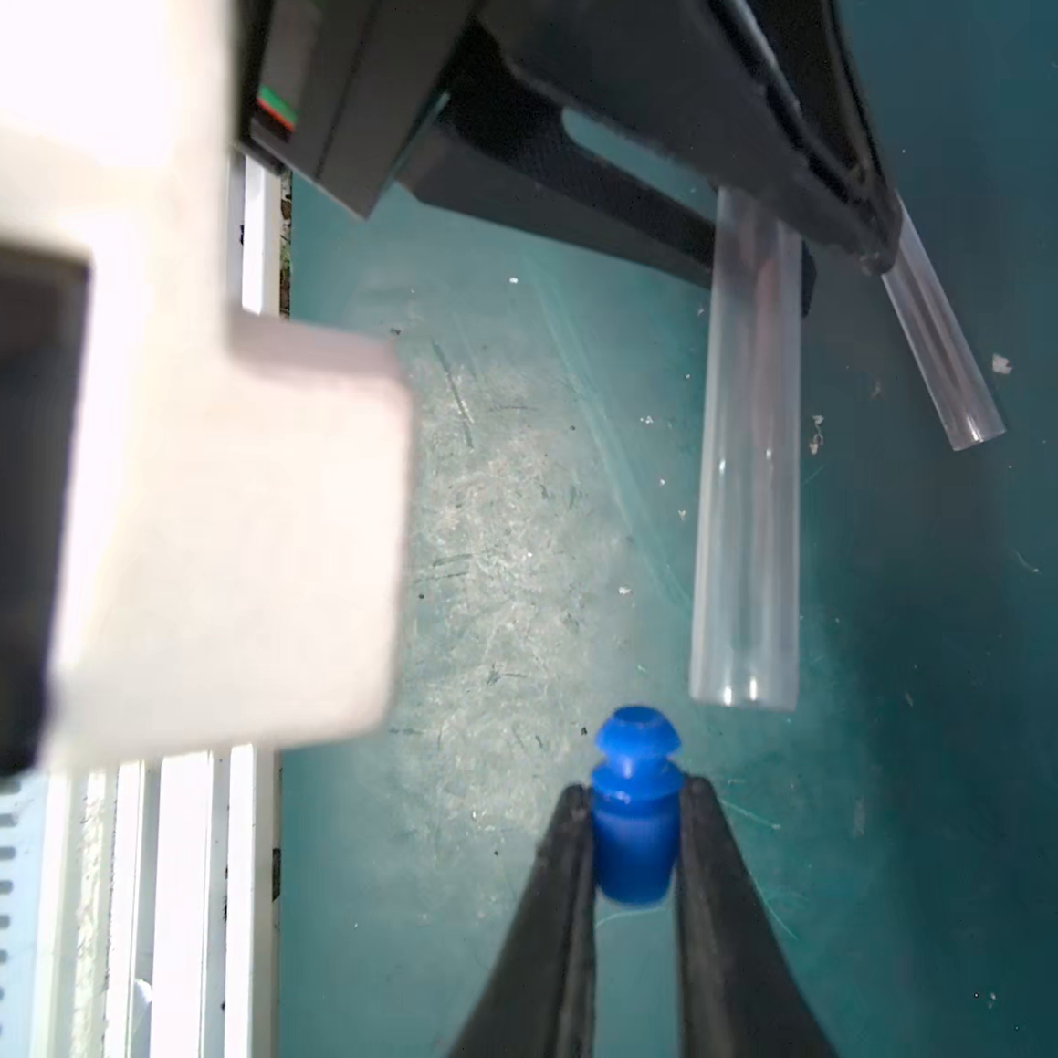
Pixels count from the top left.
<question>Estimate the camera's range to the blue stopper.</question>
<answer>85 millimeters</answer>
<question>Width of the blue stopper please.</question>
<answer>12 millimeters</answer>
